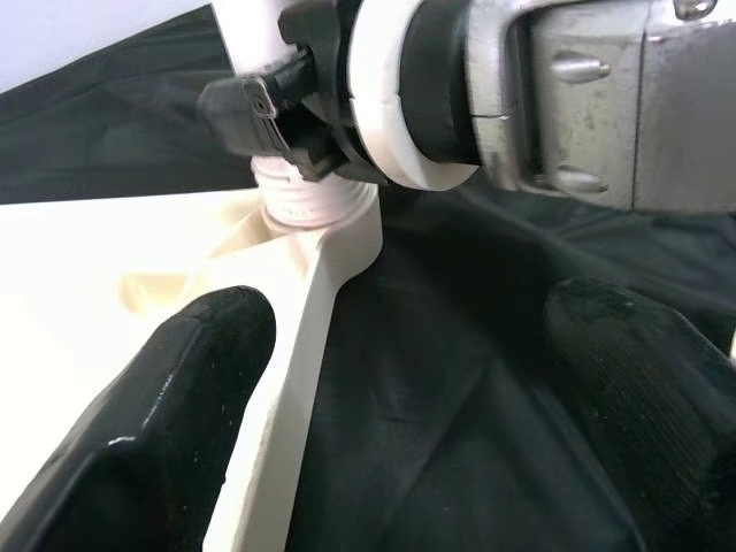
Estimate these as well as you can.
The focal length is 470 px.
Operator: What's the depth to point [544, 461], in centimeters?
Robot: The distance between the lens and point [544, 461] is 15.9 cm.
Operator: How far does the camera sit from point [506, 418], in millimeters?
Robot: The range from the camera to point [506, 418] is 171 mm.
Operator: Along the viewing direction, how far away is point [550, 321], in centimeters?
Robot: Along the camera's viewing axis, point [550, 321] is 9.6 cm out.
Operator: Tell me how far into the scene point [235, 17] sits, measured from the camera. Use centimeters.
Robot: The distance from the camera to point [235, 17] is 14.2 cm.
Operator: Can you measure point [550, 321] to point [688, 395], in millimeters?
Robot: A straight line from point [550, 321] to point [688, 395] would be 36 mm long.
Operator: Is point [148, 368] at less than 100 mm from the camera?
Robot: yep
